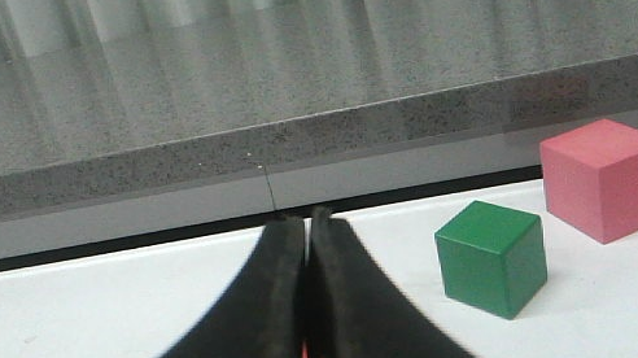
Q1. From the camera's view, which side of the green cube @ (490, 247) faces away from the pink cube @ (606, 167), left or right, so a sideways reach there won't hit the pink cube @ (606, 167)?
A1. left

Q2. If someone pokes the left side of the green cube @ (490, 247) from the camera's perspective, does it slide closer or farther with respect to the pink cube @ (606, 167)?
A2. closer

